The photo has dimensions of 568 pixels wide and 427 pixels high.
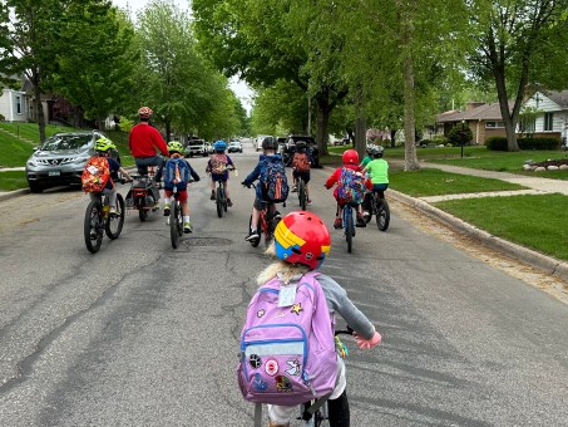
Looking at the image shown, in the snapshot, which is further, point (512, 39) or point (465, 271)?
point (512, 39)

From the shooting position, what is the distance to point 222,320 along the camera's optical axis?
5909 mm

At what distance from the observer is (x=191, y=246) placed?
9.76 metres

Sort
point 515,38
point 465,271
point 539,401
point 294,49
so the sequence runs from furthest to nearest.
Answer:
point 515,38
point 294,49
point 465,271
point 539,401

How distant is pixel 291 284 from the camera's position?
2.77 meters

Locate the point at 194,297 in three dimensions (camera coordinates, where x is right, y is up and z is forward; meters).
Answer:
(-0.99, -0.93, 6.77)

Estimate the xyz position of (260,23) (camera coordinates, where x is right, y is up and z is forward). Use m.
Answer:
(-1.28, 10.18, 32.89)

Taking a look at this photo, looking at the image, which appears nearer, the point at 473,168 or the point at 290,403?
the point at 290,403

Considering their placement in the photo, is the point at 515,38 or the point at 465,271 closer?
the point at 465,271

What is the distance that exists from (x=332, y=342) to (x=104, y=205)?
25.9ft

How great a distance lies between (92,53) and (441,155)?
94.0 ft

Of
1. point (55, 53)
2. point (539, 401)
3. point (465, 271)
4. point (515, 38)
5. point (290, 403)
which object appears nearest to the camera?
point (290, 403)

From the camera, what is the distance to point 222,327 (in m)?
5.71

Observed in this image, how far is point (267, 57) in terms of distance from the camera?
1432 inches

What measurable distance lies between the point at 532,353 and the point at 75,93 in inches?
1518

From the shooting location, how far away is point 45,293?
687 centimetres

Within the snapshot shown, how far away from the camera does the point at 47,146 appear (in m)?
19.6

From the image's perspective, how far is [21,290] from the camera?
22.9 ft

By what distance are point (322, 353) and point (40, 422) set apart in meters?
2.17

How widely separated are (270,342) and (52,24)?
2146 centimetres

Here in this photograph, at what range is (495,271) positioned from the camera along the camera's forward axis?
28.5 ft

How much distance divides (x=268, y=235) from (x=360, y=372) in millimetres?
5260

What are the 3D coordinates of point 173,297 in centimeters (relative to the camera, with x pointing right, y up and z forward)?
(-123, -93, 677)
